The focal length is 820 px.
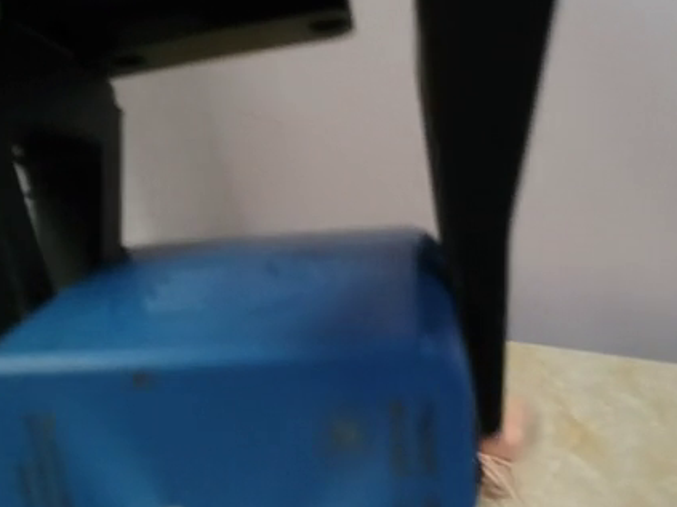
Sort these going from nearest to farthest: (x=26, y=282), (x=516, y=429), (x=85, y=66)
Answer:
(x=26, y=282), (x=85, y=66), (x=516, y=429)

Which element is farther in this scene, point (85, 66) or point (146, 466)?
point (85, 66)

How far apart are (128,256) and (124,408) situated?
0.051m

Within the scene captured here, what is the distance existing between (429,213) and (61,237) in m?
0.489

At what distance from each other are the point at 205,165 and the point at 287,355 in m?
0.558

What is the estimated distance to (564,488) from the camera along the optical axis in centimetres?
50.4

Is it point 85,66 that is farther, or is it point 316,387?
point 85,66

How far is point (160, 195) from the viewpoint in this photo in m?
0.651

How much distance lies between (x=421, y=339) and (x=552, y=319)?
59.9 centimetres

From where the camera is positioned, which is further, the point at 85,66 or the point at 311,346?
the point at 85,66

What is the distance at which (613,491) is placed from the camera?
50.3 centimetres

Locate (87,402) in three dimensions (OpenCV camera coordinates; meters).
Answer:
(-0.028, 0.016, 0.088)

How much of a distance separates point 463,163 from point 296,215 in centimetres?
54.2

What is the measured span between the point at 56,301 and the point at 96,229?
0.035 m

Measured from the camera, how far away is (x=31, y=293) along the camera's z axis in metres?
0.117

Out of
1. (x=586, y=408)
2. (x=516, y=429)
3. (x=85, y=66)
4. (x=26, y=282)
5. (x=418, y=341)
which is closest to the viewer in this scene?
(x=418, y=341)

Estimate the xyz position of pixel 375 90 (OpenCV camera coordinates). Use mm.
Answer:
(26, -115, 571)

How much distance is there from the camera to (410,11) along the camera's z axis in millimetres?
533

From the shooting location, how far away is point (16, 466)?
0.091m

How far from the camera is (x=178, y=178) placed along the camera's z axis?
639 millimetres

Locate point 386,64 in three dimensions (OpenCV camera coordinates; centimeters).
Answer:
(3.3, -13.1, 55.8)

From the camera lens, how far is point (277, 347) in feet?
0.281

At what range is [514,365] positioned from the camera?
59.8 cm
